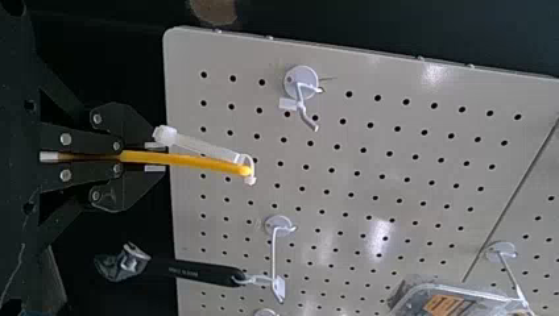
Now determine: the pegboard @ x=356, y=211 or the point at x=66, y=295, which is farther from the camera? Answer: point at x=66, y=295
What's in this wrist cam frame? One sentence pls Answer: A dark gripper holds a yellow-handled item with a white plastic part in front of a light pegboard, where a black-handled tool and a clear package hang from hooks.
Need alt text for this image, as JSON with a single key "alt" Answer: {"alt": "Robot gripper holding a yellow-handled item near a pegboard with hooks and a hanging tool"}
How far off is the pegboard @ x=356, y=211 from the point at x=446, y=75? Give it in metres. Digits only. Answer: 0.175
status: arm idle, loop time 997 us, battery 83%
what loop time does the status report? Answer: 997 us
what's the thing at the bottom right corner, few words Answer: clear plastic package with an orange label
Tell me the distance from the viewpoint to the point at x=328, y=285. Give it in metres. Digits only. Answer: 0.402
